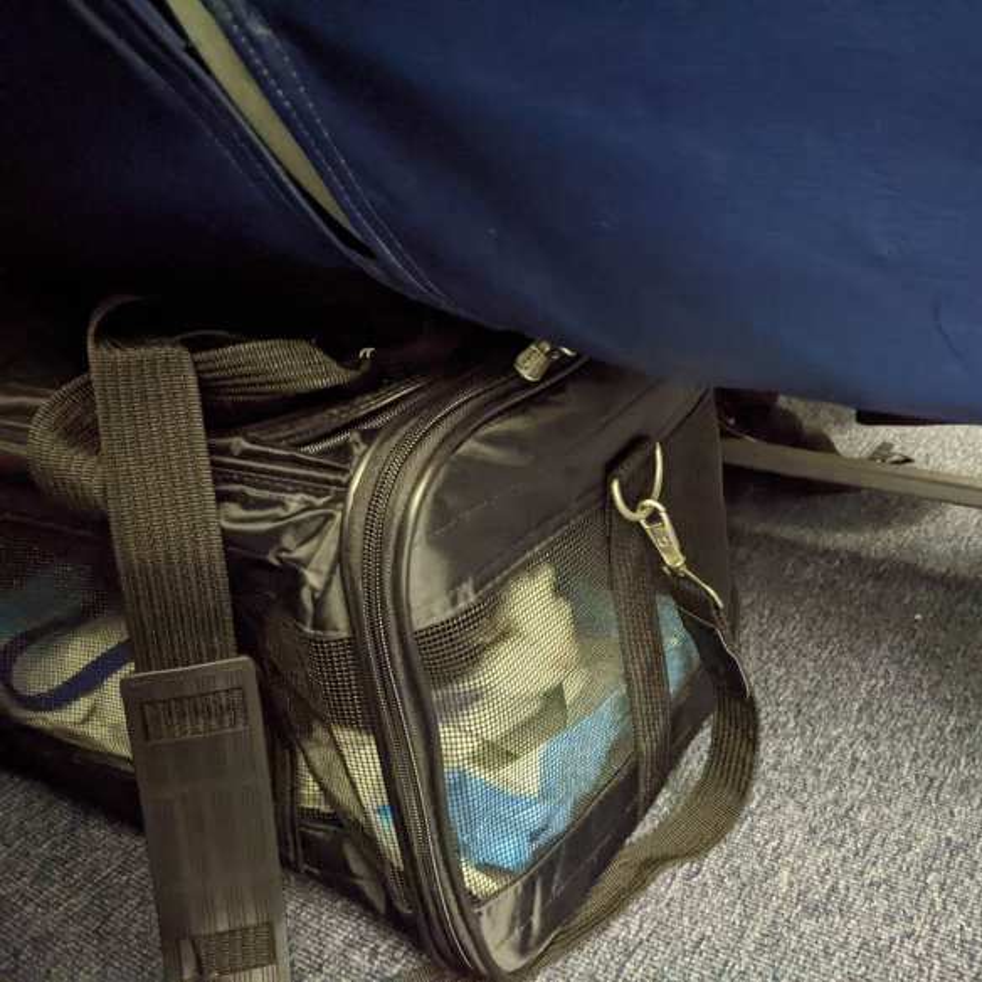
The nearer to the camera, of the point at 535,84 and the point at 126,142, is the point at 535,84.
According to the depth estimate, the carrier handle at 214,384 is 779 millimeters from the camera.
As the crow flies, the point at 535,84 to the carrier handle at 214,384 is 278 millimeters.
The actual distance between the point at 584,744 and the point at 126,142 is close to 404 millimeters.
